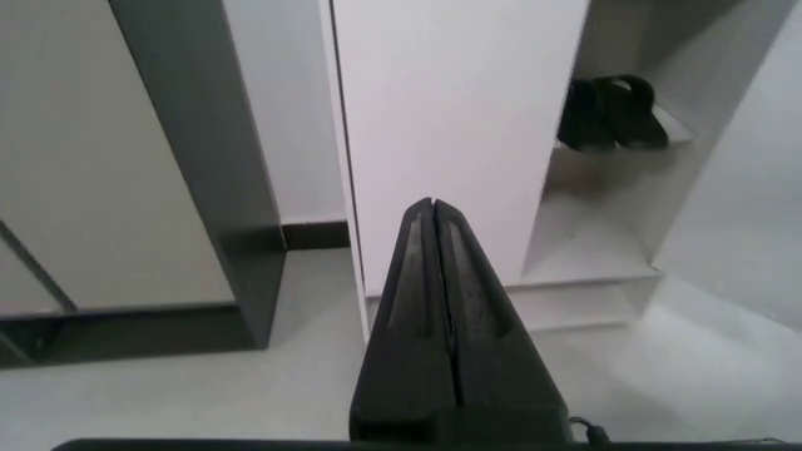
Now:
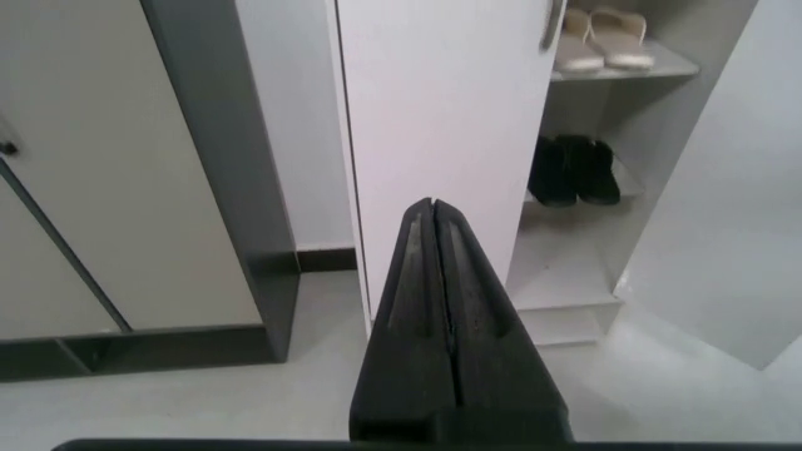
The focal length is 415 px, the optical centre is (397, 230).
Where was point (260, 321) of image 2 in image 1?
[231, 299]
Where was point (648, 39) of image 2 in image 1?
out of view
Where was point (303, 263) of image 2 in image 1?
[290, 240]
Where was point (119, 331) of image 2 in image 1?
[62, 310]
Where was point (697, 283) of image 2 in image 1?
[763, 246]
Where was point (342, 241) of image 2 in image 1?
[334, 213]
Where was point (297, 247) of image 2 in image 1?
[282, 220]
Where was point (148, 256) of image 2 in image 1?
[86, 212]
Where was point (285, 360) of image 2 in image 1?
[265, 346]
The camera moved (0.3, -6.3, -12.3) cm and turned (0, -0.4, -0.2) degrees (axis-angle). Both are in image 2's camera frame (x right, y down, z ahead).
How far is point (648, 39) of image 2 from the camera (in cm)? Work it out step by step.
Match in image 1: out of view, so can't triangulate
Estimated depth: about 65.0 cm
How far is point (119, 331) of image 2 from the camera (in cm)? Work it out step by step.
Match in image 1: (62, 310)
Lens distortion: small
Corrected for the turn = (62, 310) rotated by (0, 0.4, 0.2) degrees = (66, 308)
Shift in x = 66 - 119 = -53 px
Pixels from centre = 66 - 397 = -331 px
Depth = (focal length * move right - pixels from centre * move ahead) / shift = (415 * 0.3 - (-331) * (-12.3)) / (-53) = (124.5 - 4071.3) / (-53) = -3946.8 / (-53) = 74.5 cm
